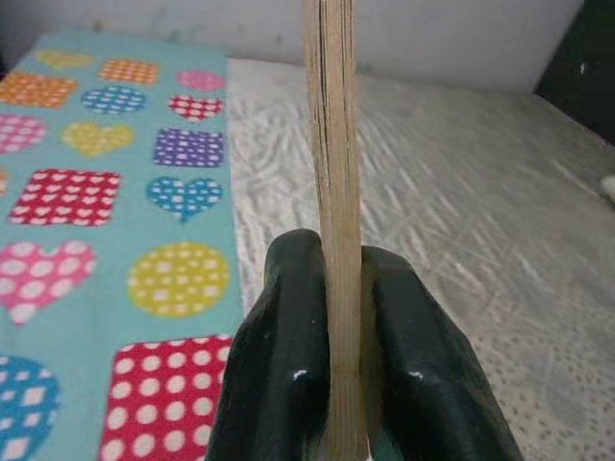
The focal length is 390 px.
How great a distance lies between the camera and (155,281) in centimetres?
53.2

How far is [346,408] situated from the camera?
0.077 metres

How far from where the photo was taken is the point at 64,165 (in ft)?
2.228

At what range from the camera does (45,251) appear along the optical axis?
53.9 centimetres

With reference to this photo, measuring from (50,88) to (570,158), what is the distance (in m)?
1.362

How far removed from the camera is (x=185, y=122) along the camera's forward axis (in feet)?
2.844

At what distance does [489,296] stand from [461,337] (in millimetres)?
628

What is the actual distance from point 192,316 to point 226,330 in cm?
4.8

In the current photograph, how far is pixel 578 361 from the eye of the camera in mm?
563

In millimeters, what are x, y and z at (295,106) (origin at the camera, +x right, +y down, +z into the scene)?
(-37, -334, 1048)

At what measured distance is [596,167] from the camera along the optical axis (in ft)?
3.719

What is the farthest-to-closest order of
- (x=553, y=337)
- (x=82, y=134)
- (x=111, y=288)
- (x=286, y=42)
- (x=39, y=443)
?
(x=286, y=42) → (x=82, y=134) → (x=553, y=337) → (x=111, y=288) → (x=39, y=443)

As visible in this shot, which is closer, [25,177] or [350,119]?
[350,119]

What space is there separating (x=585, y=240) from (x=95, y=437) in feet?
3.027

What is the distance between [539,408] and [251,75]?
1051mm

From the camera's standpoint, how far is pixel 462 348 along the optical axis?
6.5cm

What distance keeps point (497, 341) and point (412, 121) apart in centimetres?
73.5

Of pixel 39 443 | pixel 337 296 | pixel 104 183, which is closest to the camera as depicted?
pixel 337 296

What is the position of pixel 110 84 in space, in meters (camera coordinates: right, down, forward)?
(-0.470, -0.346, 0.920)

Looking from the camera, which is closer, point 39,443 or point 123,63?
point 39,443

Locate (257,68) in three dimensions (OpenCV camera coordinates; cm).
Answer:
(-16.0, -49.7, 119.8)

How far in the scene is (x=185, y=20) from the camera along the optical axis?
1171mm

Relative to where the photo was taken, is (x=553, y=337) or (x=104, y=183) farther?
(x=104, y=183)
